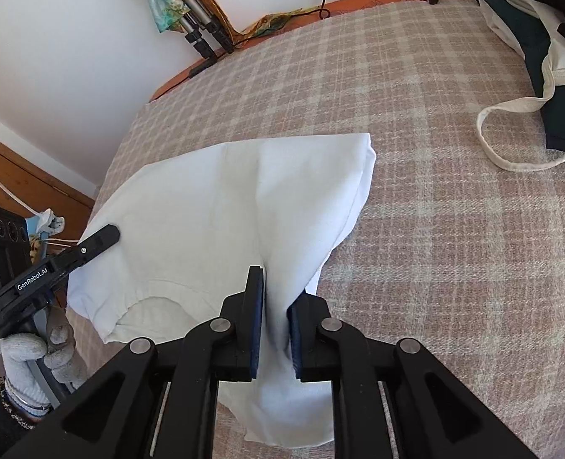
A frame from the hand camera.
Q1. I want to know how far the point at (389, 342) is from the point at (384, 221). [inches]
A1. 2.8 inches

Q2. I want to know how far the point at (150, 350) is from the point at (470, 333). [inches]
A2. 5.7 inches

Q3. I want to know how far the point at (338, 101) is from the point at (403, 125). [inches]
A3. 2.6 inches

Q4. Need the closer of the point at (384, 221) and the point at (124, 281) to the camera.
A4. The point at (384, 221)

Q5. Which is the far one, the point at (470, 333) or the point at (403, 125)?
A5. The point at (403, 125)

